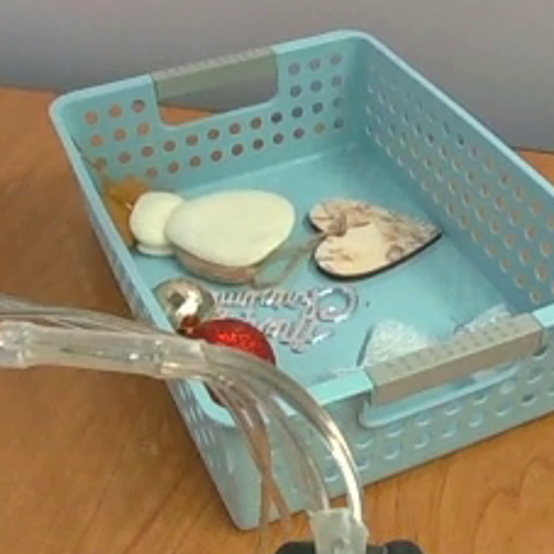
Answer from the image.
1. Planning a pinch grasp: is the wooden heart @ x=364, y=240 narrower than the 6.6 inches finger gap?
yes
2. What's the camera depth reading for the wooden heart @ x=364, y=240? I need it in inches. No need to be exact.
Roughly 22 inches from the viewpoint.
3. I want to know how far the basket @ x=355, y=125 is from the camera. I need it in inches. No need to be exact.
The depth is 26 inches.
